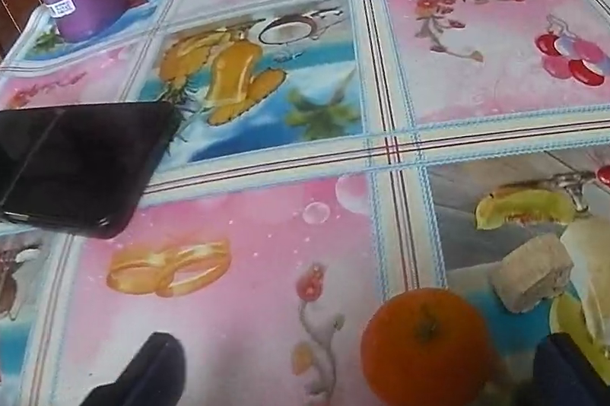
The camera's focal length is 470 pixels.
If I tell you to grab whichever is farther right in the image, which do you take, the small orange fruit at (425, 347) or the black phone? The small orange fruit
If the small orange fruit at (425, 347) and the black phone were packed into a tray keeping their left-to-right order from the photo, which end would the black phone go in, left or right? Left
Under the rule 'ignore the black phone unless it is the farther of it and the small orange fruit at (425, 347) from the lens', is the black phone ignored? No
